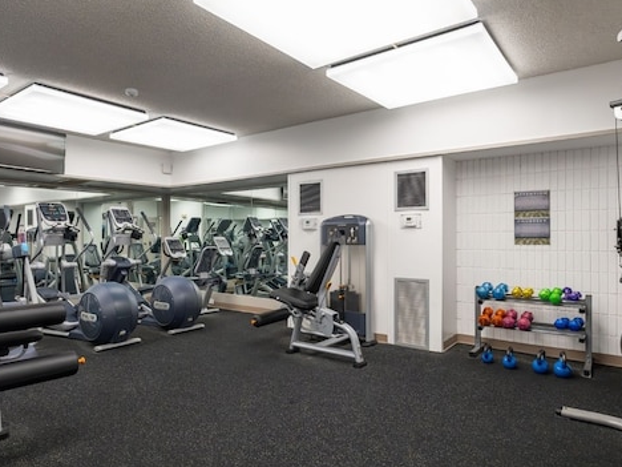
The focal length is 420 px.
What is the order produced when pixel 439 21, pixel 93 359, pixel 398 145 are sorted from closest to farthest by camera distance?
pixel 439 21 < pixel 93 359 < pixel 398 145

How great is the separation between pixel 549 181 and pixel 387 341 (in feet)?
7.66

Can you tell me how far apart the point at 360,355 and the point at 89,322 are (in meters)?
2.79

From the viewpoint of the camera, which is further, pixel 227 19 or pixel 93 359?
pixel 93 359

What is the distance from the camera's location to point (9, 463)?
2.14m

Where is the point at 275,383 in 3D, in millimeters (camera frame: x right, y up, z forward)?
(-293, -1223, 3415)

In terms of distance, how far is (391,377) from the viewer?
144 inches

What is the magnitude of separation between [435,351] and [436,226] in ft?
4.23

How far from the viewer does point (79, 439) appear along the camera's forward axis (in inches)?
95.1

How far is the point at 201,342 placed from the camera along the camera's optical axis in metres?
4.68

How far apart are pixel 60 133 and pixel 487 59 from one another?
515 centimetres

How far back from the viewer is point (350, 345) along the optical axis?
4671 millimetres

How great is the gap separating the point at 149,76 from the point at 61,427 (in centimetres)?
291

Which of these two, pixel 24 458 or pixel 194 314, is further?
pixel 194 314

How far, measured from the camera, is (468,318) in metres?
4.79

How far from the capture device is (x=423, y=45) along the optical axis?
3040 mm

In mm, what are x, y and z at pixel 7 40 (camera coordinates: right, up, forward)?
(-2246, 1424, 2953)

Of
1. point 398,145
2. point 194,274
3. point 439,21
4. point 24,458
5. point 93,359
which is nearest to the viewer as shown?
point 24,458

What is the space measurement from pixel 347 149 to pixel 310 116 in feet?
2.03

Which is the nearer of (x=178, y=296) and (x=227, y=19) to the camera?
(x=227, y=19)

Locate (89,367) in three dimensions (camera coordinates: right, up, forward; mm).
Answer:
(-2031, -1231, 3720)

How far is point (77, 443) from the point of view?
7.77 ft

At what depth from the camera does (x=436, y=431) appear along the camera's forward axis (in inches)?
104
